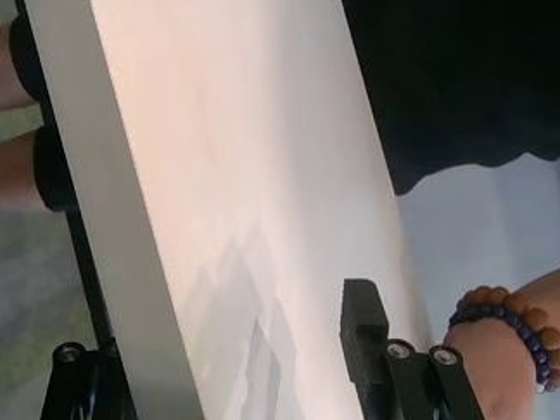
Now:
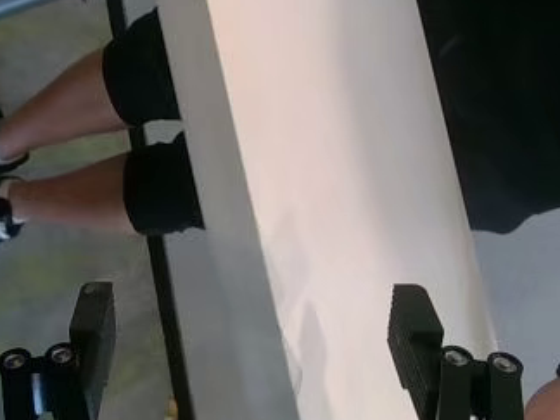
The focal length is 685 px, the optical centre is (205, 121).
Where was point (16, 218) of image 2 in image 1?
out of view
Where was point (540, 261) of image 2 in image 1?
[447, 207]
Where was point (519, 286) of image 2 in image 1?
[429, 232]
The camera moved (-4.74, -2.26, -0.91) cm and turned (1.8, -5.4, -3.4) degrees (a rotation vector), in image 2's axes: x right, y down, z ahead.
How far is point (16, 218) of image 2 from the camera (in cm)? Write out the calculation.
Match in image 1: out of view, so can't triangulate
Depth ~ 104.2 cm
